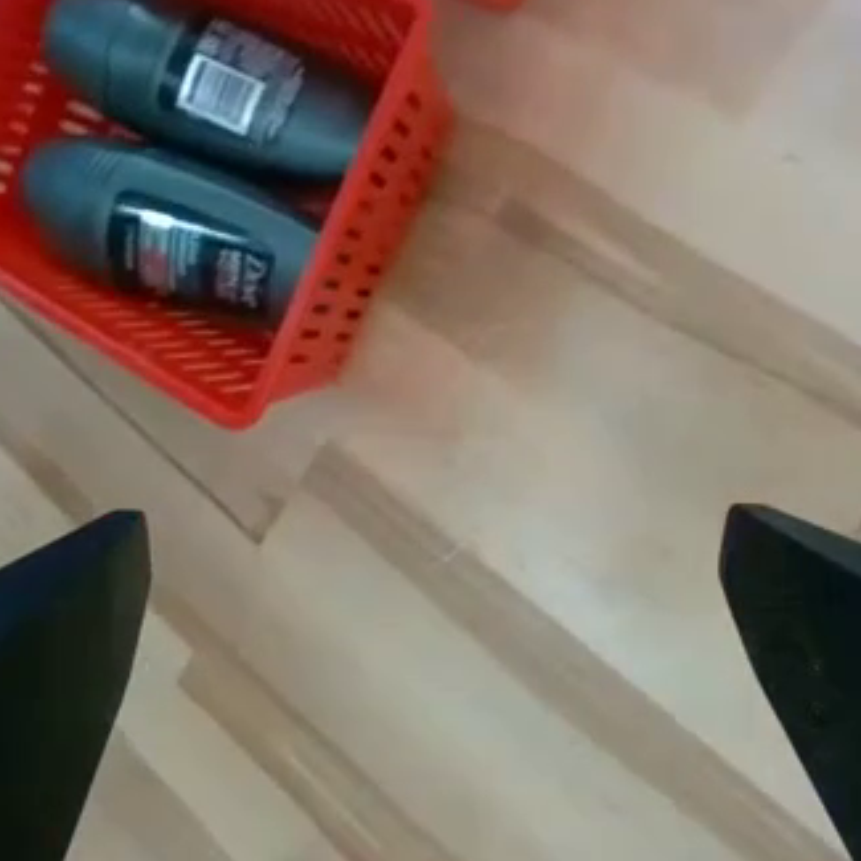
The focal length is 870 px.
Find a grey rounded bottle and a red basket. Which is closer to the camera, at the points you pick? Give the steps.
Grey rounded bottle: pixel (181, 72), depth: about 24.5 cm
Red basket: pixel (345, 11), depth: about 21.9 cm
Depths: 21.9 < 24.5
Answer: red basket
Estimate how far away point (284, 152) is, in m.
0.246
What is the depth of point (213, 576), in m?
0.282
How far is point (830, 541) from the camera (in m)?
0.094
